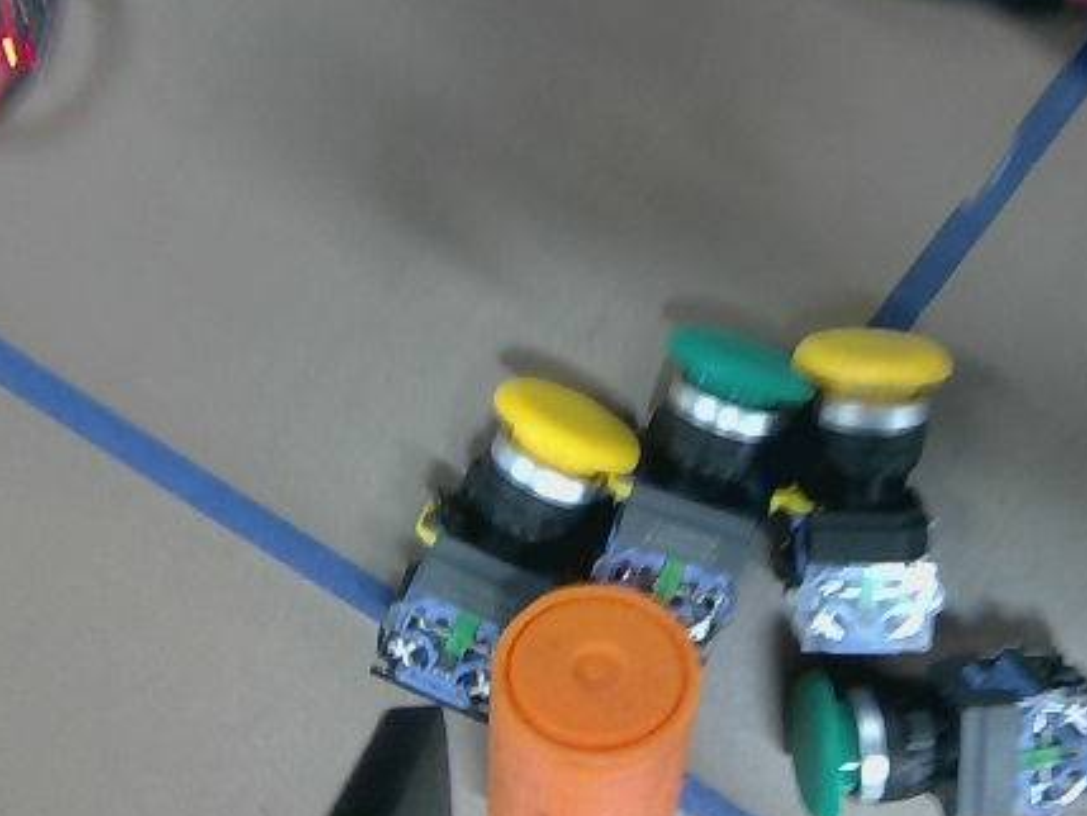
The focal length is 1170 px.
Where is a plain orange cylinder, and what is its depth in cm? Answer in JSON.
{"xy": [594, 688], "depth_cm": 25.2}
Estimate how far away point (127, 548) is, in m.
0.295
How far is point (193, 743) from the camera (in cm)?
30.3
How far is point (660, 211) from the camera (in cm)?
29.9
